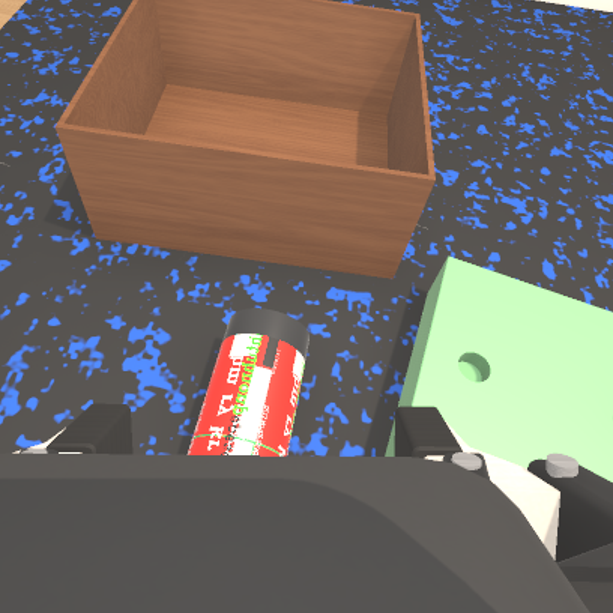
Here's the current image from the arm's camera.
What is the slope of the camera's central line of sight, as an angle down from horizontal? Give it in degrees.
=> 58 deg
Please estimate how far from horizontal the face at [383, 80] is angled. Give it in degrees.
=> 90 deg
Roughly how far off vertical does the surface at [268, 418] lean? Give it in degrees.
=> 61 deg
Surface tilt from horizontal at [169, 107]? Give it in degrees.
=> 0 deg
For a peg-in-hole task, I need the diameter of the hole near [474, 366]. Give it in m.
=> 0.016 m
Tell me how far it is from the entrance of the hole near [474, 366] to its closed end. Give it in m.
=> 0.011 m
